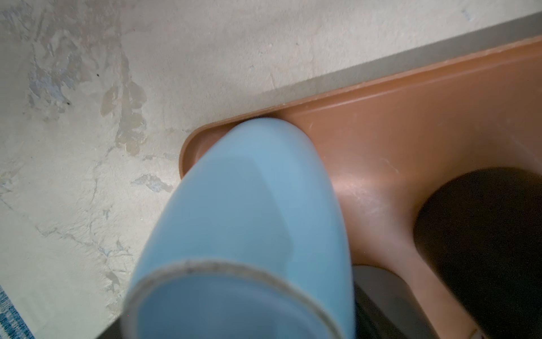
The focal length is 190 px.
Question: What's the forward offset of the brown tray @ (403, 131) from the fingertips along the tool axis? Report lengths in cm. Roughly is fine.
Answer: Looks like 5 cm.

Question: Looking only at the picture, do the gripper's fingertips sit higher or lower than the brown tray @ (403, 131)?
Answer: In the picture, the gripper's fingertips appear lower than the brown tray @ (403, 131).

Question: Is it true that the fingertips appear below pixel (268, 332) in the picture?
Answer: No.

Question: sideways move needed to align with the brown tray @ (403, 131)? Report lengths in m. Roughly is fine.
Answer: Around 0.09 m to the right.

